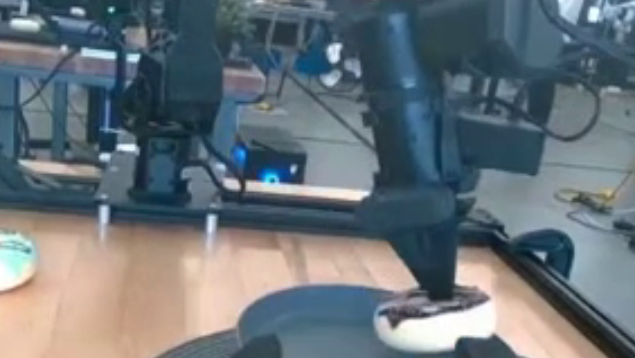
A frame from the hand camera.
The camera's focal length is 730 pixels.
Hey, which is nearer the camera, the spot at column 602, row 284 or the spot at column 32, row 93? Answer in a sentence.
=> The spot at column 32, row 93 is nearer the lens.
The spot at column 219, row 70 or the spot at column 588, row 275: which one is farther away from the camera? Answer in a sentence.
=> The spot at column 588, row 275 lies farther out.
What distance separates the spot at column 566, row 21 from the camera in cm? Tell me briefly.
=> 46cm.
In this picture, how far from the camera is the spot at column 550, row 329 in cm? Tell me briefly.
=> Roughly 61cm.
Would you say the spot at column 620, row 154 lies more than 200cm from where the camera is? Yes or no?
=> Yes.
